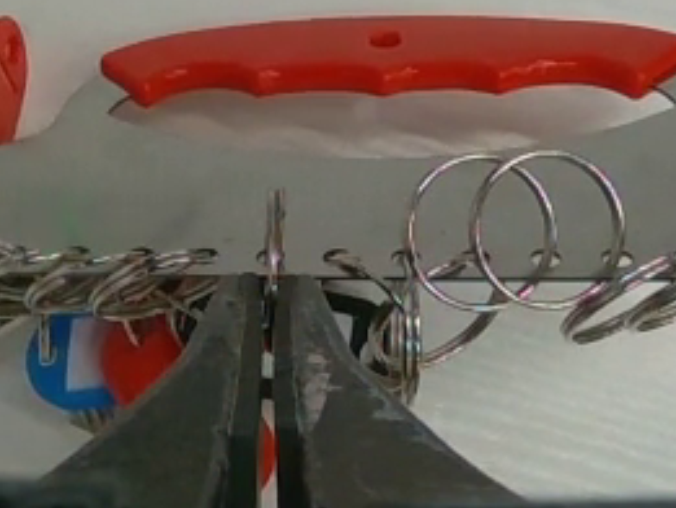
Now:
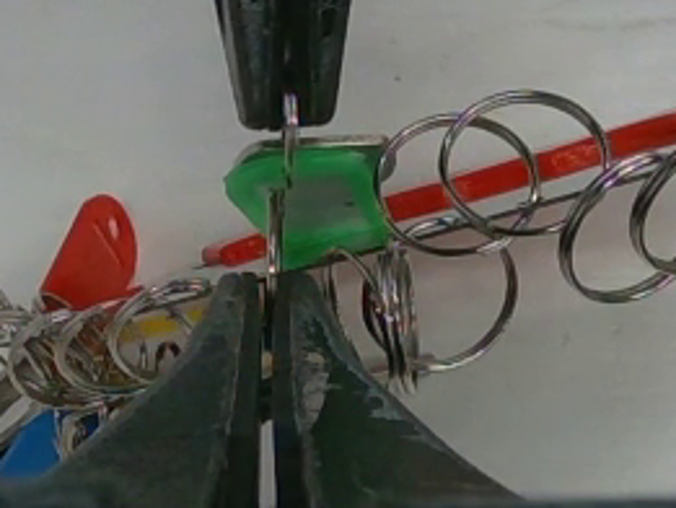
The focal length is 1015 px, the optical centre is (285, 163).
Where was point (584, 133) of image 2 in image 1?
moved
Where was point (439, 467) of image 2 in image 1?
on the gripper
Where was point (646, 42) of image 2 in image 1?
out of view
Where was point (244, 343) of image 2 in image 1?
on the gripper
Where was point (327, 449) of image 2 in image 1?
on the gripper
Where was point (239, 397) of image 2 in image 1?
on the gripper
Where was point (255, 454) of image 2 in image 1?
on the gripper
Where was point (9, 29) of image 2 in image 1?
out of view
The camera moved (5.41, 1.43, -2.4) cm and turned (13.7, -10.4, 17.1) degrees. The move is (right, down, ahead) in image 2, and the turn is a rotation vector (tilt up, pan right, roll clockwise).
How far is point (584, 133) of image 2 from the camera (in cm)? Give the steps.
In image 1: it moved, so can't triangulate
Estimated depth: about 22.3 cm
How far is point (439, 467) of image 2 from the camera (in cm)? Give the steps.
In image 1: it moves with the camera, so can't triangulate
Estimated depth: about 8.0 cm
